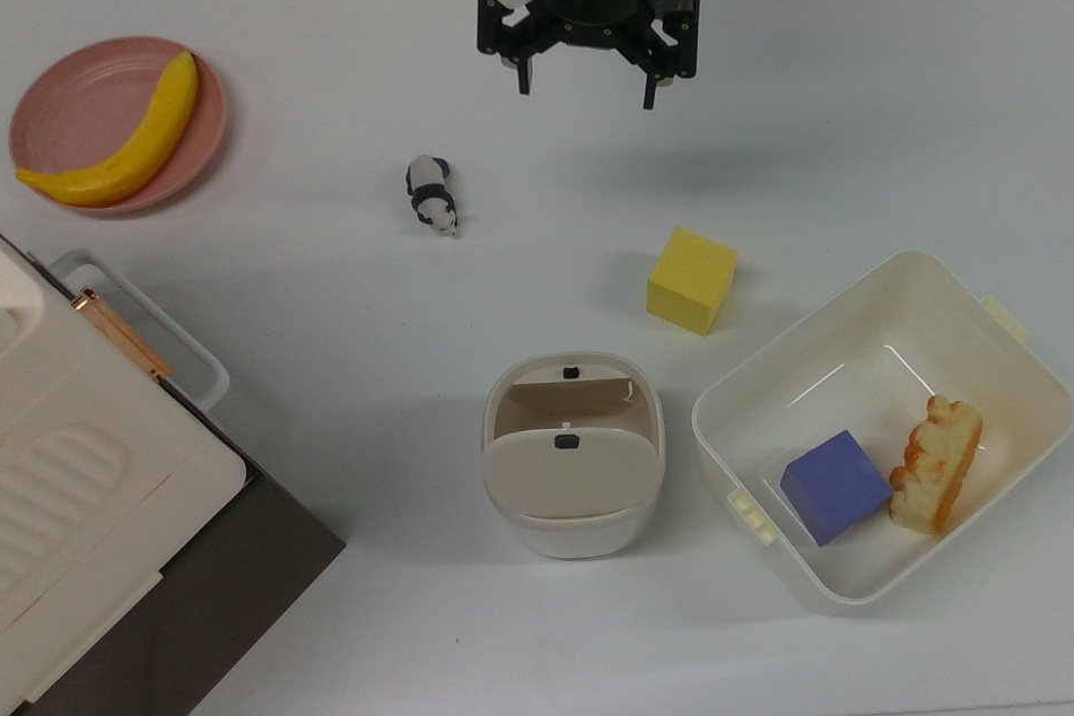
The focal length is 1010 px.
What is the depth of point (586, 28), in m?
0.66
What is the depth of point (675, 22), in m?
0.65
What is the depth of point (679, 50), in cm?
67.2
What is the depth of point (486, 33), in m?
0.67
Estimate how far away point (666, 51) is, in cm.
69.8
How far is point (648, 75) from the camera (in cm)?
69.8
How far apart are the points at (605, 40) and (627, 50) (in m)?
0.02
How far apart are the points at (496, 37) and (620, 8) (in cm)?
10.7
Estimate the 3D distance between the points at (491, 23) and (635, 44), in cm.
9.5
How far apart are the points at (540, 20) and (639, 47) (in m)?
0.07
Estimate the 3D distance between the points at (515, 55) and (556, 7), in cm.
8.7
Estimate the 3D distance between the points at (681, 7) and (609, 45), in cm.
5.7
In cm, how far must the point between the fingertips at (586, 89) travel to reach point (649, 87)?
5.3
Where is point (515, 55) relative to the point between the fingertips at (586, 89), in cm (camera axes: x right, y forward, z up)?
-4.5, -4.9, 1.3
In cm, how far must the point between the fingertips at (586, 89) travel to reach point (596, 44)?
6.8
